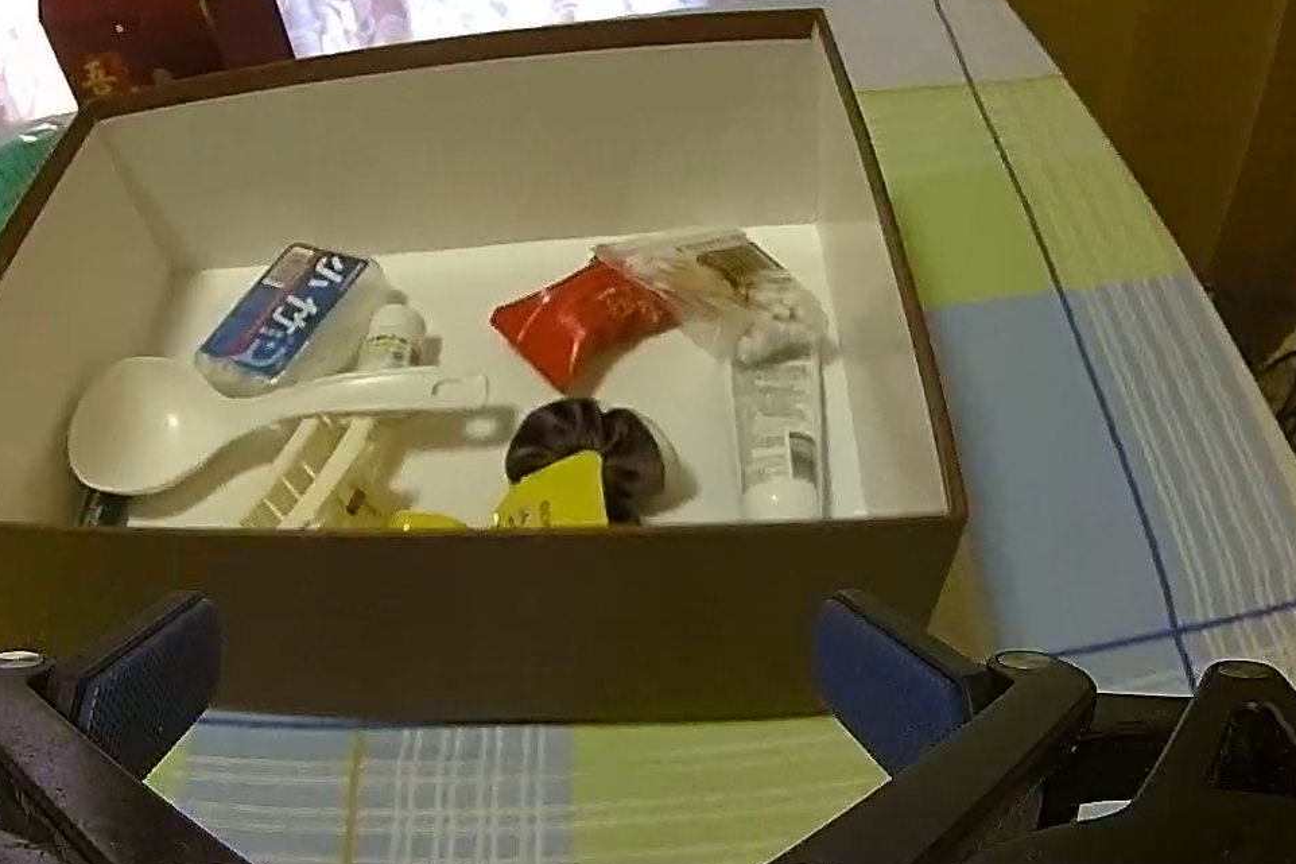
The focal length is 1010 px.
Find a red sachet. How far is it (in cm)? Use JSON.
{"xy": [592, 318], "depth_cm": 41.4}
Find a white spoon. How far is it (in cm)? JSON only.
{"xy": [187, 433], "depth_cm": 42.3}
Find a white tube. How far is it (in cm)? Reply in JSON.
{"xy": [776, 419], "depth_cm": 36.4}
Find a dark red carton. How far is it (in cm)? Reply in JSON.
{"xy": [160, 15], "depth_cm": 43.7}
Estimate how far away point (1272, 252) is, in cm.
74.8
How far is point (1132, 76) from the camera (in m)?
0.63
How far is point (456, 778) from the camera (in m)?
0.32
